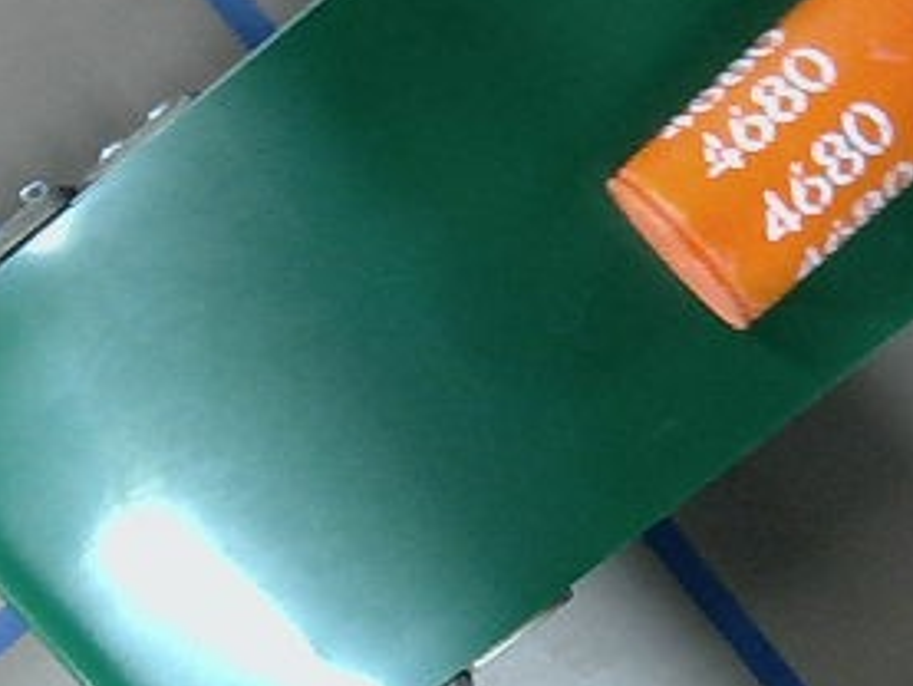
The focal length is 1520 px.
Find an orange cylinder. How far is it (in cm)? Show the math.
Location: (868, 84)
Edge pixels: (745, 51), (882, 202)
Span in the image = √((882 - 745)² + (202 - 51)²) = 204 px
Actual span ≈ 4.7 cm
Depth = focal length × actual span / span in the image = 1520 × 4.7 / 204 = 35.0 cm
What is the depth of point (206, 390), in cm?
37.0
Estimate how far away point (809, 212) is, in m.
0.342
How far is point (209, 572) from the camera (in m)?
0.378
